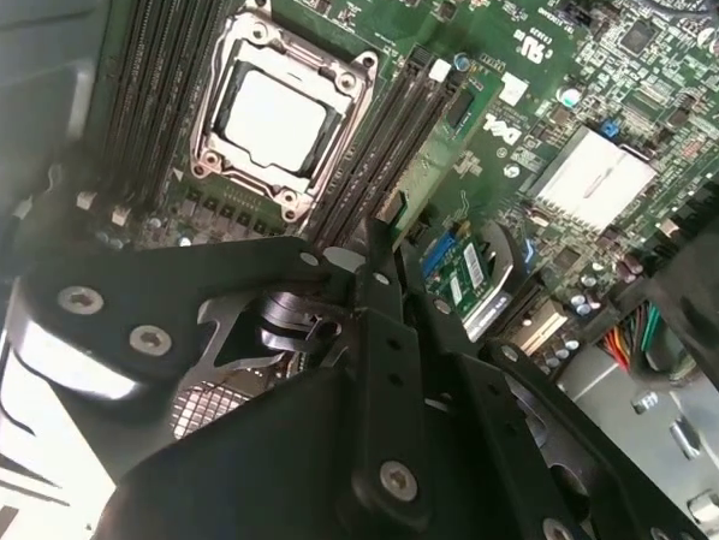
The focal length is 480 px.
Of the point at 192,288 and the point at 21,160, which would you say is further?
the point at 21,160

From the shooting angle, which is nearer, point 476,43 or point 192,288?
point 192,288

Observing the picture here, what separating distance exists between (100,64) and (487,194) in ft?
0.693

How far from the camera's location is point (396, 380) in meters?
0.086

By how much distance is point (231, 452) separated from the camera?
0.066 meters

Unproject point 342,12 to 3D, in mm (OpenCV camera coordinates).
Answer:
(-8, -118, 217)

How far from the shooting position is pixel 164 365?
71mm

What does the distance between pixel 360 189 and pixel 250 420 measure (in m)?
0.201

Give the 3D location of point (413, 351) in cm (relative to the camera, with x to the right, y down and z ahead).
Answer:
(1.1, 1.7, 9.7)

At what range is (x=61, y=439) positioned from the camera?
7.1 cm

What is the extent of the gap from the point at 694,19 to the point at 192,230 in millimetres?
272

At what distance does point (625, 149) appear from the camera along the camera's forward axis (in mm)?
238

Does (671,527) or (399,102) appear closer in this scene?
(671,527)

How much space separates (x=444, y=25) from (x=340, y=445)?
0.672 ft

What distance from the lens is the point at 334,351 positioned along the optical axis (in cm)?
10.9

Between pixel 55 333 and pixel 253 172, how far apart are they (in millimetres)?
199

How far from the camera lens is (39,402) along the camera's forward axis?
72 mm

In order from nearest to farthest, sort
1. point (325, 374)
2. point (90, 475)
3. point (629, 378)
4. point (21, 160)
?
point (90, 475), point (325, 374), point (21, 160), point (629, 378)

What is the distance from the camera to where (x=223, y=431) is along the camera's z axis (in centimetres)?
6.9

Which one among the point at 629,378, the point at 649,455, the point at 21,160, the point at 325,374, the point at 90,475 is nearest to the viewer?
the point at 90,475

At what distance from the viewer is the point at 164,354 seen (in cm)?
7.3

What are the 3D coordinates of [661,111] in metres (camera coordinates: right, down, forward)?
(0.148, -0.078, 0.233)

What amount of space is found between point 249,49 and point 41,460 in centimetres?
19.9
